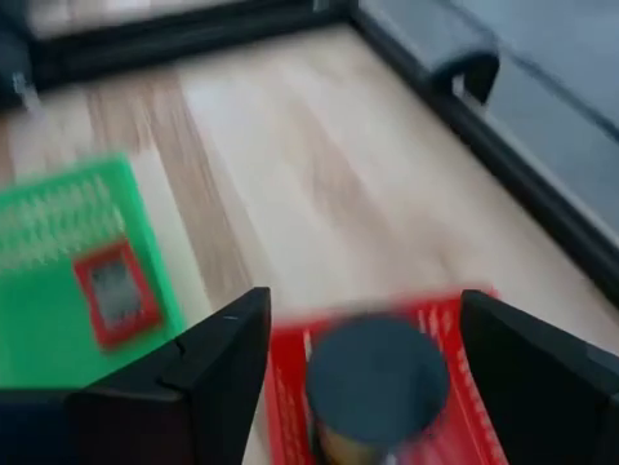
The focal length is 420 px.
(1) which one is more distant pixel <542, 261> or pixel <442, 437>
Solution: Pixel <542, 261>, it's more distant.
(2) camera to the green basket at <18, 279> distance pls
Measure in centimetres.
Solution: The green basket at <18, 279> sits about 26.7 cm away.
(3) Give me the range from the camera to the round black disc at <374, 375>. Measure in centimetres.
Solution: Approximately 13.1 cm.
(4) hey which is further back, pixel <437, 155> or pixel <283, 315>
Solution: Probably pixel <437, 155>.
